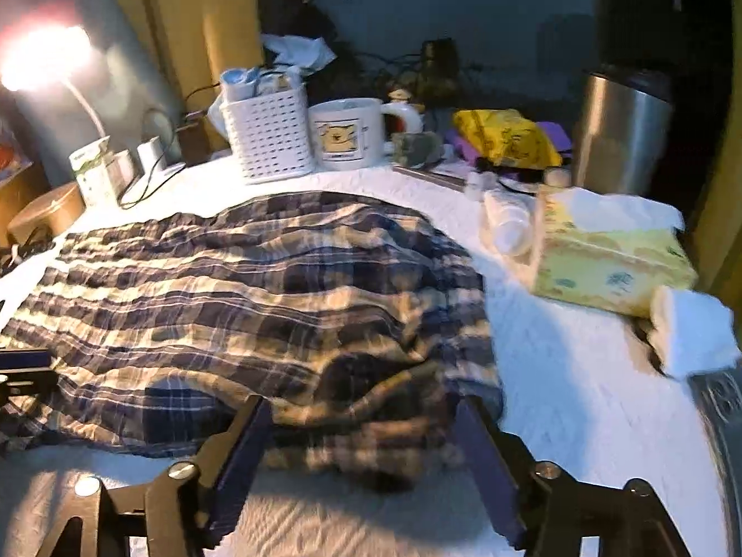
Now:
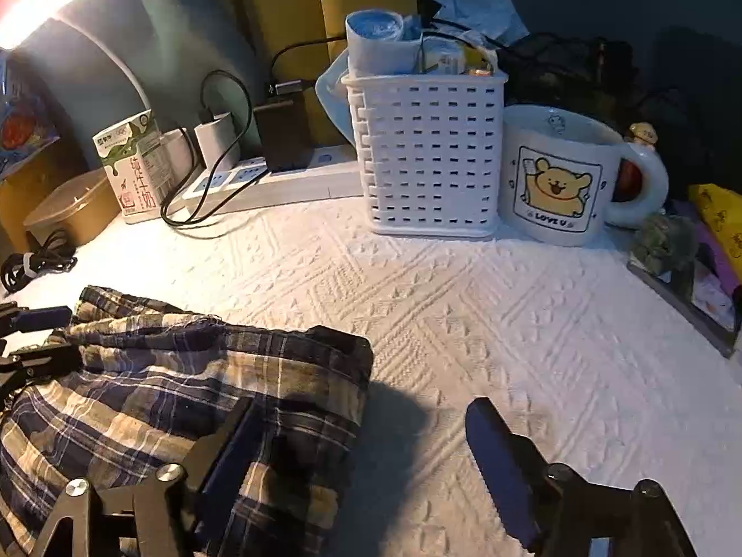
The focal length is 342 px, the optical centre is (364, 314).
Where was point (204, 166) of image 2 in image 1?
[143, 172]
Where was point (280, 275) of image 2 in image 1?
[196, 210]
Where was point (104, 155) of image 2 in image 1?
[77, 168]
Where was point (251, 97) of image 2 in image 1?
[173, 123]
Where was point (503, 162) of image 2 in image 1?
[309, 133]
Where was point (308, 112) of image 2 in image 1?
[206, 130]
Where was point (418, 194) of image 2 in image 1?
[264, 158]
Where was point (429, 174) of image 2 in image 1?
[267, 146]
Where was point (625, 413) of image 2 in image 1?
hidden
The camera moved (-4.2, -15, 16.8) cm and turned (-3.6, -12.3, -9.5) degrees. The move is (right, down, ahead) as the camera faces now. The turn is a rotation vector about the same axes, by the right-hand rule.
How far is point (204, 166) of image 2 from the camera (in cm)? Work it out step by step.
Same point in image 1: (143, 172)
Lens distortion: too large to triangulate
Estimated depth ≈ 34.7 cm
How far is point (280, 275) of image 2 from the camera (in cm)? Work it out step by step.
Same point in image 1: (196, 210)
Lens distortion: too large to triangulate
Estimated depth ≈ 22.4 cm
